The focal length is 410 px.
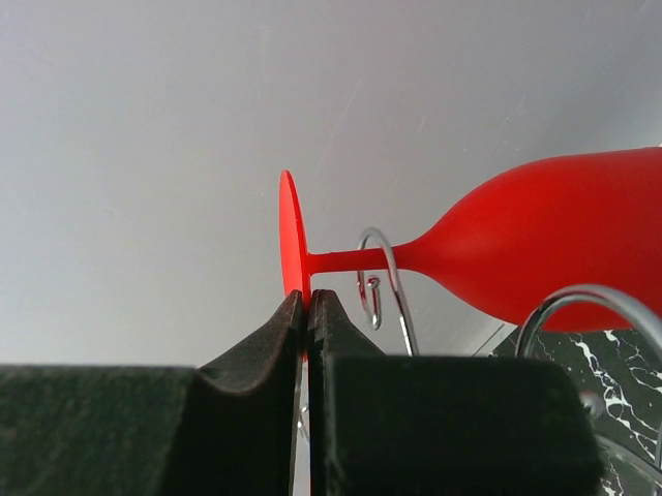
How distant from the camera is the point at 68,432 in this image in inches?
1.18

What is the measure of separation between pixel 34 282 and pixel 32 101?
199 millimetres

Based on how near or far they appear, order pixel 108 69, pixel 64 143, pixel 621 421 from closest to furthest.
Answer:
1. pixel 108 69
2. pixel 64 143
3. pixel 621 421

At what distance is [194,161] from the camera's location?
33.7 centimetres

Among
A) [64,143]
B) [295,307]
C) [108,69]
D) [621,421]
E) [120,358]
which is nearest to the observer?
[295,307]

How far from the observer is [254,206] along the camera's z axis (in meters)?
0.378

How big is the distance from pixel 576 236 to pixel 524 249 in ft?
0.057

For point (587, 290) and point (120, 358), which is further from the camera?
point (120, 358)

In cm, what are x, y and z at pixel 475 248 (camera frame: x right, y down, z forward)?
(5.5, -0.1, 15.6)

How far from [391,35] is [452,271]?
206 mm

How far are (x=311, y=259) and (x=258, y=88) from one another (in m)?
0.204

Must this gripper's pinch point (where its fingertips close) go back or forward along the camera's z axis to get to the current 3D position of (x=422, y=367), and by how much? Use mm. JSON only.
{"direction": "back", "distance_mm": 115}

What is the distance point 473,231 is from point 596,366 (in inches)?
14.57

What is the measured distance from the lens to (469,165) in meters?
0.381

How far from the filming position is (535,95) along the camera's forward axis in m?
0.339

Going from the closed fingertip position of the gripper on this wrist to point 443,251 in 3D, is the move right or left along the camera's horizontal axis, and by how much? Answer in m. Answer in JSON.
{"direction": "right", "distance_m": 0.053}

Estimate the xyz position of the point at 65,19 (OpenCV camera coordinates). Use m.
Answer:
(-0.168, -0.147, 0.254)

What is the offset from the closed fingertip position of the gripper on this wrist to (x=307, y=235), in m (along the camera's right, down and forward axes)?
(-0.016, -0.034, 0.266)

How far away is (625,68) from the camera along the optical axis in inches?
13.08

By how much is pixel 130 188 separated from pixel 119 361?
10.97 inches

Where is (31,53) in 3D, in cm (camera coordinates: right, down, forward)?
(-19.7, -13.0, 26.4)

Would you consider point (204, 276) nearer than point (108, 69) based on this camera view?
No

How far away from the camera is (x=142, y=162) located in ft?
1.085

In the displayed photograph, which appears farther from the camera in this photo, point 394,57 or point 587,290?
point 394,57

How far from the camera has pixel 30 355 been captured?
18.89 inches

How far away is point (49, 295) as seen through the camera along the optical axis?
16.39 inches

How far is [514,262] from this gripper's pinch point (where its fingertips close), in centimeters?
7.7
